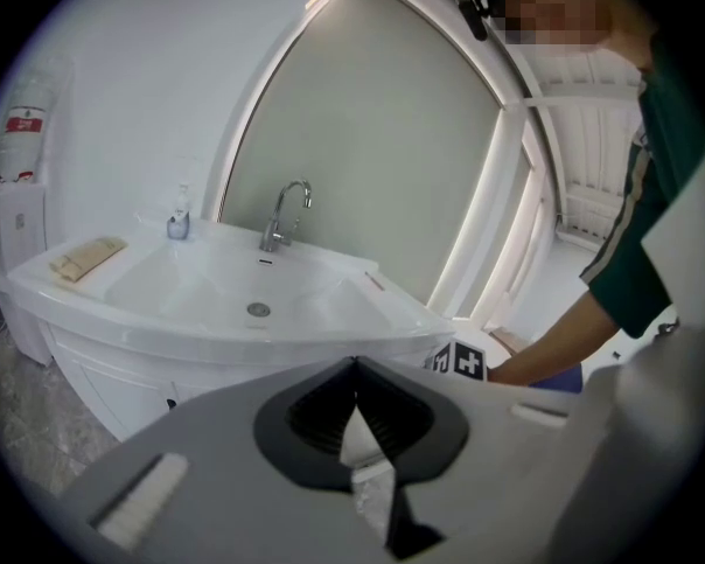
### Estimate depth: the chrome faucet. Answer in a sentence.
The chrome faucet sits about 53 centimetres away.

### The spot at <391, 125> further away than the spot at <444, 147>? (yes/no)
no

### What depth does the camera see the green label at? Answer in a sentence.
I can't answer that: there isn't a green label in the photo.

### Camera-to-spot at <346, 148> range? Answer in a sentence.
It's 68 centimetres away.

